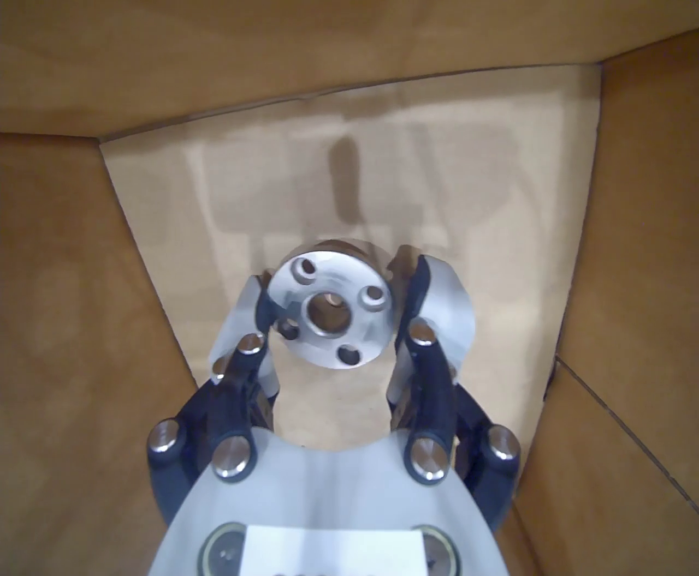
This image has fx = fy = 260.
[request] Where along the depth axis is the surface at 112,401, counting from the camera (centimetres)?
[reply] 11.0 cm
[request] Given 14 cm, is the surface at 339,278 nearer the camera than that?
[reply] yep
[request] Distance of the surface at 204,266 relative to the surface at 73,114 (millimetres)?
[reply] 74 mm
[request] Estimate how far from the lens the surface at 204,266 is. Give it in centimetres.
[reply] 13.0 cm
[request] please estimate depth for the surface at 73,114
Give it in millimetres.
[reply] 77 mm
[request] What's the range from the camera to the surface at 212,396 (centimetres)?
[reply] 7.6 cm
